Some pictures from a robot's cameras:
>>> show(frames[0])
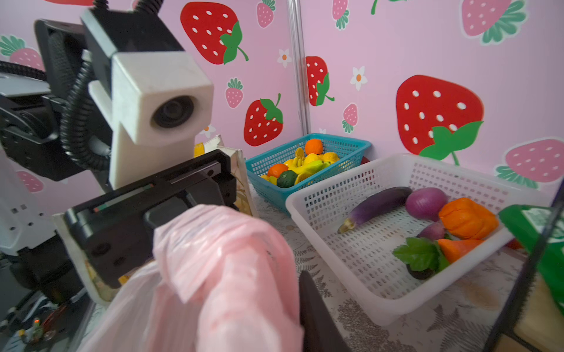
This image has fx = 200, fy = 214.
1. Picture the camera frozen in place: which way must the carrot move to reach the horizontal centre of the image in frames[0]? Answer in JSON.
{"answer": "left"}
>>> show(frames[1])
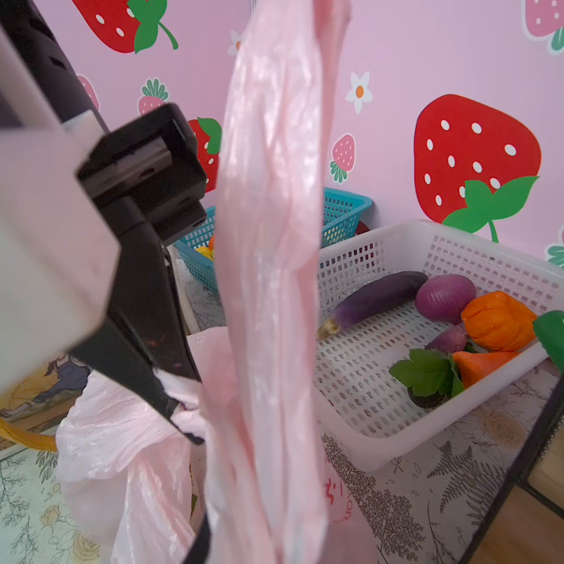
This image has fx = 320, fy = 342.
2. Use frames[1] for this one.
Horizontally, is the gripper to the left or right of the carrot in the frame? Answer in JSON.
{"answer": "left"}
